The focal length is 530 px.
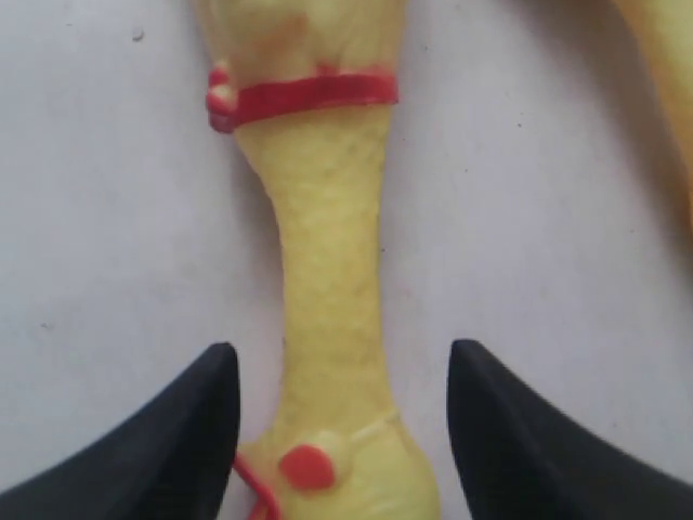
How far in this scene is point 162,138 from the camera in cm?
16.5

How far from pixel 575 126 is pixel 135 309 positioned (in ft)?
0.541

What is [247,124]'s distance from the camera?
0.405 feet

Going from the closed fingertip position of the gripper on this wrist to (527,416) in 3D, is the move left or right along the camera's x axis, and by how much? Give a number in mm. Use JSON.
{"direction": "right", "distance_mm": 29}

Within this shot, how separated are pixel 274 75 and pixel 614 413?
6.68 inches

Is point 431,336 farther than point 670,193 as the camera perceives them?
No

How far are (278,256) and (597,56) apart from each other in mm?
141

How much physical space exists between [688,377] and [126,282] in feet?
0.666

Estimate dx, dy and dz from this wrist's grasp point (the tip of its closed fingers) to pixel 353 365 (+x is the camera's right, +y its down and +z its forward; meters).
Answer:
(0.003, 0.000, 0.015)

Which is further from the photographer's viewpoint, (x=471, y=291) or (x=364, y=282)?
(x=471, y=291)

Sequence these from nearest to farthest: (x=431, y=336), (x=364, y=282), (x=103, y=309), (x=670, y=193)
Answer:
(x=364, y=282)
(x=103, y=309)
(x=431, y=336)
(x=670, y=193)

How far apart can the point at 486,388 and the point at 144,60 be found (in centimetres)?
13.9

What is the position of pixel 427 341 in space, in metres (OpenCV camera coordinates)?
(0.028, 0.035, 0.181)

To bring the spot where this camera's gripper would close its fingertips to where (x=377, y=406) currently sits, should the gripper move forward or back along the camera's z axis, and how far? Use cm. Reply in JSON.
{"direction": "forward", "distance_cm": 1.9}

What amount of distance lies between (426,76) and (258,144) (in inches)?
3.36

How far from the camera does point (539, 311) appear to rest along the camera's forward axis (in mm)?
191

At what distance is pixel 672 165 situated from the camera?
8.14 inches

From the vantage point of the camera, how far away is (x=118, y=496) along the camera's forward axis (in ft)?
0.210

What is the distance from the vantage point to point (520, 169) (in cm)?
19.3

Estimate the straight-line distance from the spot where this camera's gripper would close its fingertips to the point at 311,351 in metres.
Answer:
0.016

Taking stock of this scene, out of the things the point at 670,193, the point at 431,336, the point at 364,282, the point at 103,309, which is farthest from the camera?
the point at 670,193

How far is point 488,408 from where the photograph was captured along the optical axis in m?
0.090

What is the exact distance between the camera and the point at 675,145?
0.207m

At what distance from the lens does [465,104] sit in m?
0.189

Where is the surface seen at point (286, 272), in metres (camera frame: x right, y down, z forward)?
(-0.015, 0.009, 0.137)

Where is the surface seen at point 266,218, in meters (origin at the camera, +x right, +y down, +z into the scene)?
(-0.025, -0.006, 0.170)

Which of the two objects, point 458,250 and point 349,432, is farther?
point 458,250
